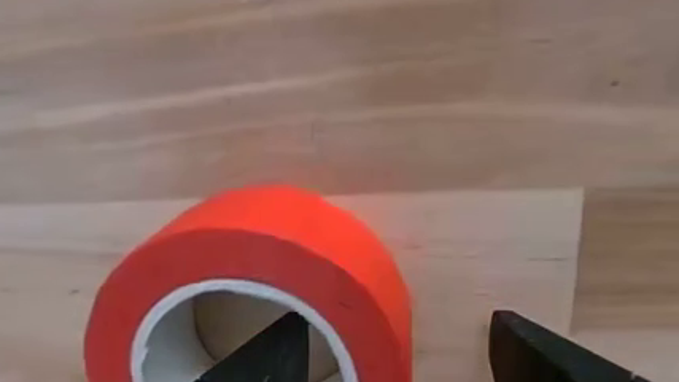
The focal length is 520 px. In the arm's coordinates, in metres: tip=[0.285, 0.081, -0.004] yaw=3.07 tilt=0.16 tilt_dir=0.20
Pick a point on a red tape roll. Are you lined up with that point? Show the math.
Red tape roll: at (264, 242)
Spot straight below the gripper: (407, 329)
Error right in the picture ≈ -0.024 m
Error up in the picture ≈ 0.026 m
Picture right, in the arm's axes = (cos(yaw), sin(yaw)) = (cos(3.07), sin(3.07)) = (-0.997, 0.072)
Picture up, in the arm's axes = (-sin(yaw), cos(yaw)) = (-0.072, -0.997)
Move = error right · picture right + error up · picture up = -0.024 · (-0.997, 0.072) + 0.026 · (-0.072, -0.997) = (0.022, -0.028) m
Target = tip + move = (0.285, 0.081) + (0.022, -0.028) = (0.307, 0.053) m
Length of the move = √(0.022² + (-0.028)²) = 0.036 m
Lined up (within 0.02 m)? 0.036 ≥ 0.02, so no
